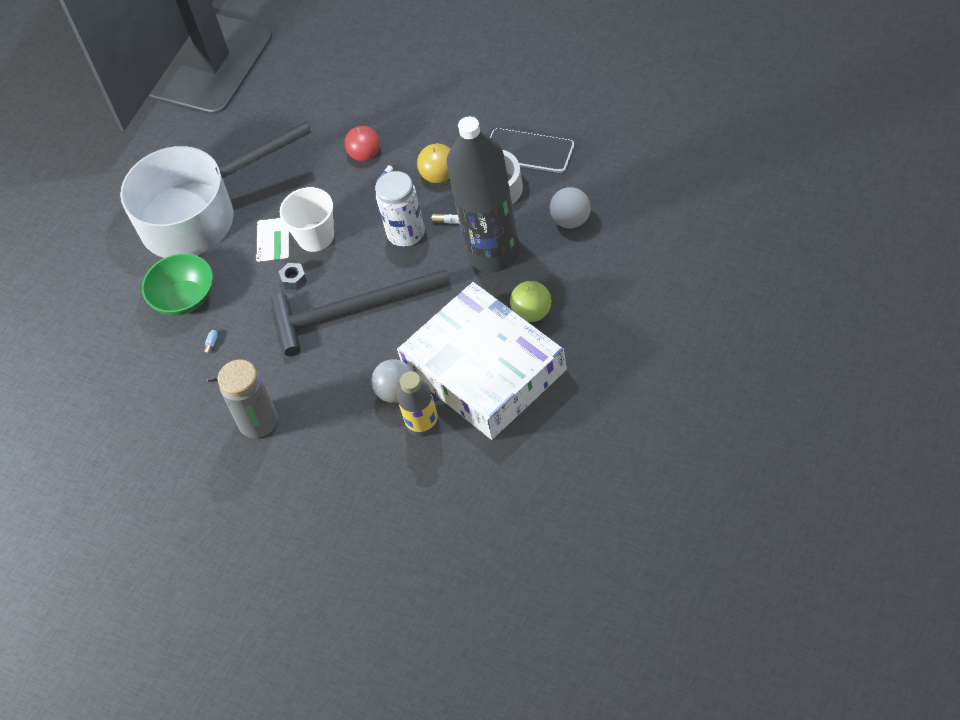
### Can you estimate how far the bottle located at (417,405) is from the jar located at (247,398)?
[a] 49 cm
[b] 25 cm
b

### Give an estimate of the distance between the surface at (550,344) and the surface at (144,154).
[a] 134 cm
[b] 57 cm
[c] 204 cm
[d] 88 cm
d

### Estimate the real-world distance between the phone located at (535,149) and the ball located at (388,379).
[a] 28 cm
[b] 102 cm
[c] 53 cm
c

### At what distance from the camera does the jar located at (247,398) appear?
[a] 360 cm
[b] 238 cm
b

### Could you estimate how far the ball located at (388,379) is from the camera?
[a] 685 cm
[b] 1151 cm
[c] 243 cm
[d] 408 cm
c

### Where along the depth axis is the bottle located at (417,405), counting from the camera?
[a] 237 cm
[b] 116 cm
a

